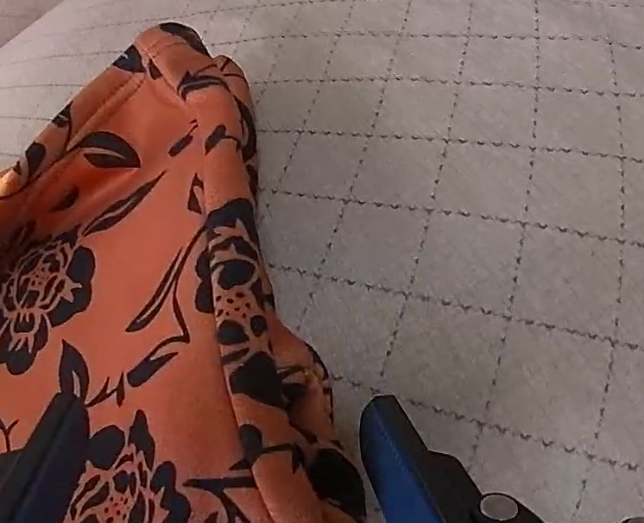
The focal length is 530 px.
[request] I'd like the distance from the camera to pixel (49,311). Answer in centimetres.
[reply] 19.1 centimetres
[request] Find the depth of pixel (87,166). Answer in centimetres.
[reply] 20.9 centimetres
[request] Estimate the true distance between pixel (626,207) and pixel (314,255). Answer in centimetres.
[reply] 11.4 centimetres
[request] Camera distance of pixel (112,198), in centimetres?
[reply] 20.9 centimetres
[request] Do you think pixel (314,255) or pixel (423,455) is closer to the camera?
[reply] pixel (423,455)
[request] Depth comparison between pixel (439,166) and pixel (626,207): which is farther?
[reply] pixel (439,166)
